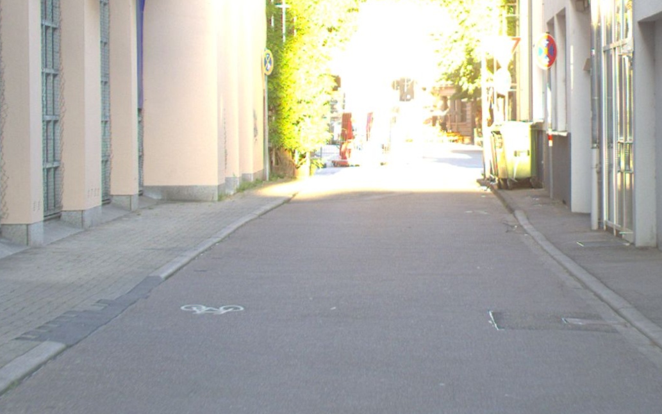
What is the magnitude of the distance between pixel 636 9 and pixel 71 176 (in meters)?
7.56

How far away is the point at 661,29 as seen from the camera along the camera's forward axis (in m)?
25.1

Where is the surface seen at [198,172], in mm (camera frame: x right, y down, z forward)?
(-2331, -620, 38873)

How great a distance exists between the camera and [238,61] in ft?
128

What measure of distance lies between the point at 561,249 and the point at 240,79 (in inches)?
542

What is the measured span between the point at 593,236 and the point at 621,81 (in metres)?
2.30

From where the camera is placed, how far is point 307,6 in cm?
5450

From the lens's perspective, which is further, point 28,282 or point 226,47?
point 226,47

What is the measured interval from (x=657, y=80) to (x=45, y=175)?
23.2 ft

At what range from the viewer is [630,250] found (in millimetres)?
24936

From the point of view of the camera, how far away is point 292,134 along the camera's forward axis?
2116 inches

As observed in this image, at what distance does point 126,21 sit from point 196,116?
16.6 feet

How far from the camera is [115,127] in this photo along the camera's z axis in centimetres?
2997

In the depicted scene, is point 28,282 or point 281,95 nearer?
point 28,282

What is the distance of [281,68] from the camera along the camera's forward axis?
166 ft

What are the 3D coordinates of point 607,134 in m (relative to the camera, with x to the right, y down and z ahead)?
(4.30, -1.12, 34.11)

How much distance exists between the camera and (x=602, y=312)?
695 inches

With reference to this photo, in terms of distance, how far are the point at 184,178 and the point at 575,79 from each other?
767 cm

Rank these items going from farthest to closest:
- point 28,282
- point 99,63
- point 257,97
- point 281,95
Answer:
point 281,95 → point 257,97 → point 99,63 → point 28,282

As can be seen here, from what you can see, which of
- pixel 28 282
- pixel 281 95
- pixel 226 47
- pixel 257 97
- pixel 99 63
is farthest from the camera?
pixel 281 95

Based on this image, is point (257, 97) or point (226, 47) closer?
point (226, 47)

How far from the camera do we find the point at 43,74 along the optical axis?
2482 centimetres

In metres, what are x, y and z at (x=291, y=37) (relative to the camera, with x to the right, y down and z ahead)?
(-0.99, -4.16, 54.24)
